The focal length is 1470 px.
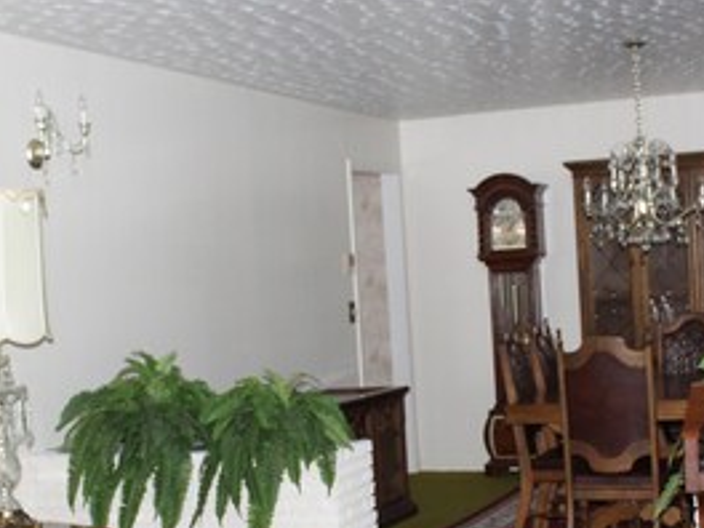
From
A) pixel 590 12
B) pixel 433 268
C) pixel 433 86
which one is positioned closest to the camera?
pixel 590 12

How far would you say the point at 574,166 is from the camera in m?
9.17

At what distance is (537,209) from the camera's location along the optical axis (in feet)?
31.0

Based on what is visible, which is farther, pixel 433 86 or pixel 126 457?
pixel 433 86

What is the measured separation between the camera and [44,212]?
586 cm

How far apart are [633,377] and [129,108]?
8.28ft

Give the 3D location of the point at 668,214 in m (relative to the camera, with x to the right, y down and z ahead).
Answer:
(1.80, -0.28, 8.35)

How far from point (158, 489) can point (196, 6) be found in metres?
1.79

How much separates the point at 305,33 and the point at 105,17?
1.01 metres

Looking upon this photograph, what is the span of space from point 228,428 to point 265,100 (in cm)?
314

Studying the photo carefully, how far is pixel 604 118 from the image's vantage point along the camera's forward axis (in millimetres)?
9443

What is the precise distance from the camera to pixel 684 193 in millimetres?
9015

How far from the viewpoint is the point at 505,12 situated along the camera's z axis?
607 centimetres

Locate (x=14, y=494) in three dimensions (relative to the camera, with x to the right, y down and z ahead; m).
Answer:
(-1.25, 0.86, 5.42)

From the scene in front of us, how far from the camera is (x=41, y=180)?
19.5 ft

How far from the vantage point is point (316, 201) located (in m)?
8.59

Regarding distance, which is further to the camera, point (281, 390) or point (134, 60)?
point (134, 60)

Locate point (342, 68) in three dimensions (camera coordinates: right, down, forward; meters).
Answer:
(-0.04, -0.97, 7.40)

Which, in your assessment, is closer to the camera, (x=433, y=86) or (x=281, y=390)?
(x=281, y=390)

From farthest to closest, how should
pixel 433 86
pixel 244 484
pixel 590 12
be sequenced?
1. pixel 433 86
2. pixel 590 12
3. pixel 244 484

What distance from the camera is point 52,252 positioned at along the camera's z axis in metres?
5.94

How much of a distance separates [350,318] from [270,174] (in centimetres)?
136

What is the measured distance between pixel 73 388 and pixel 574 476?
6.99ft
